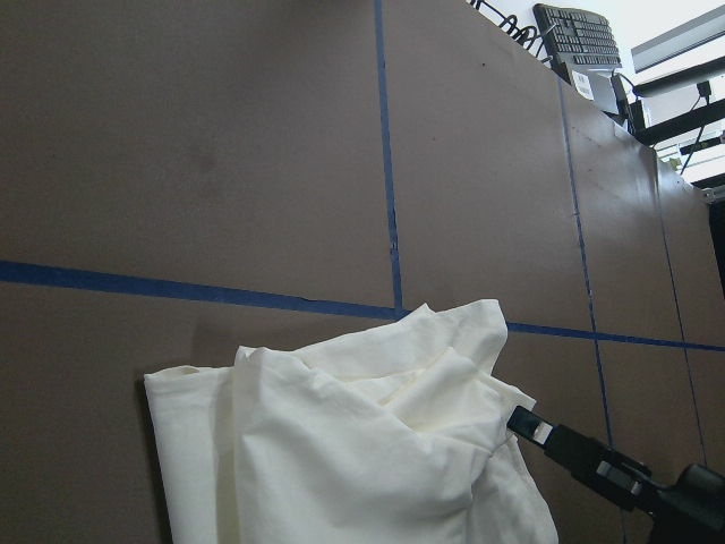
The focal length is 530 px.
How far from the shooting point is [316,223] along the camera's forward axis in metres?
0.399

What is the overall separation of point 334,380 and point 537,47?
87.2cm

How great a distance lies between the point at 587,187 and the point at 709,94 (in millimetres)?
558

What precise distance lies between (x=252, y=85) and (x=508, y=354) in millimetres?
363

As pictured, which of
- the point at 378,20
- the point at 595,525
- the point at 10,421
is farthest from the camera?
the point at 595,525

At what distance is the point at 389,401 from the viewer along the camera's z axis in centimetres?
37.9

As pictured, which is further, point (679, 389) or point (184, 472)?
point (679, 389)

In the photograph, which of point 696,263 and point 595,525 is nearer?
point 595,525

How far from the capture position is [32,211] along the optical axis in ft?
0.870

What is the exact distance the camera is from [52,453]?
0.822 ft

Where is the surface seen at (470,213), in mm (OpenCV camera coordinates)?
(113, -65, 556)

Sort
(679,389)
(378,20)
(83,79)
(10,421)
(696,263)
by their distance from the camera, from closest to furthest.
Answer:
(10,421) < (83,79) < (378,20) < (679,389) < (696,263)

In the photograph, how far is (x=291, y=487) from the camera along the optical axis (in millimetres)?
304

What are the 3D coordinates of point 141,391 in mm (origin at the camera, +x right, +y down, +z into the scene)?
(-120, 63, 285)

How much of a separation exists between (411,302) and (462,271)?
89 millimetres

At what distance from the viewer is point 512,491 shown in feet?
1.585

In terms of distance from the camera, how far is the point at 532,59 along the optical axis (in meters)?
0.751

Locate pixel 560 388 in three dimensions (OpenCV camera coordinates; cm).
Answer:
(23.0, 13.2, 61.5)

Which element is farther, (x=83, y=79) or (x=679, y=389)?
(x=679, y=389)

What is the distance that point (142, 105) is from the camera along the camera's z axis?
0.318 metres

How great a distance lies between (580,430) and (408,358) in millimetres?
334

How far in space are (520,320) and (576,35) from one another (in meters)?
0.829

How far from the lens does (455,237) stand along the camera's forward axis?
1.732 feet
